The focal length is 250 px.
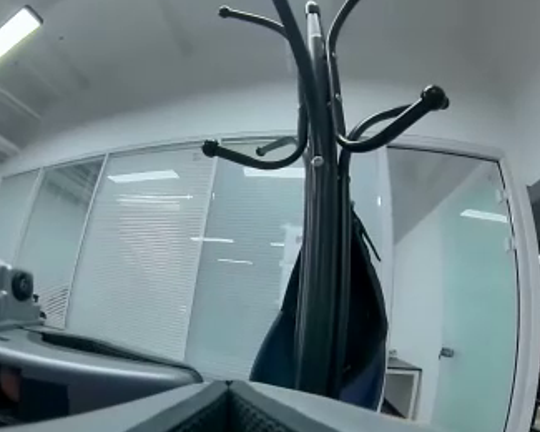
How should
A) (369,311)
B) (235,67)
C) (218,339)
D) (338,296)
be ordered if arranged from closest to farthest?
(338,296)
(369,311)
(218,339)
(235,67)

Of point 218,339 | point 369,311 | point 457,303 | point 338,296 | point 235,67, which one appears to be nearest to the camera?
point 338,296

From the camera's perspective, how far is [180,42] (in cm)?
233.0

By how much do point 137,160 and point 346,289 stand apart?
213.8 centimetres

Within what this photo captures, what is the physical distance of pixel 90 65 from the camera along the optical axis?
2.365m

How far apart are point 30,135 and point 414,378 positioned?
5.571 meters

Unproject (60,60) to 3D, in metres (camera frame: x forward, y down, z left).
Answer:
(2.162, -1.950, 2.310)

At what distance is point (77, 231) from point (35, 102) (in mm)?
2381

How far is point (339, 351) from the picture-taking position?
204 millimetres

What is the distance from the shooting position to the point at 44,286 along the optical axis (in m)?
1.611

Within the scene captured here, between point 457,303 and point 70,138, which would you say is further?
point 70,138

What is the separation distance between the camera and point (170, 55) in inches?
93.84

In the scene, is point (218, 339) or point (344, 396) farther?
point (218, 339)

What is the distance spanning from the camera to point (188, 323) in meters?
1.362

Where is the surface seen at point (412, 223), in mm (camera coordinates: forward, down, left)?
(1990, 33, -1178)

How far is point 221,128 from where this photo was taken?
1.880m

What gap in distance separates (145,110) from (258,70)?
1.083 meters

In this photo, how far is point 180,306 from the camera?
4.617 feet

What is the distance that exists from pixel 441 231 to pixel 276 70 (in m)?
1.970

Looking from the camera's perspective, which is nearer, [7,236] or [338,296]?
[338,296]

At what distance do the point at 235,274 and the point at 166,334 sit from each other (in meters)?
0.582

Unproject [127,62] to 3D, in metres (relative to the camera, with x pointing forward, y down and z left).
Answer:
(2.469, -1.853, 1.561)

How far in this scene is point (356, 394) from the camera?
8.47 inches
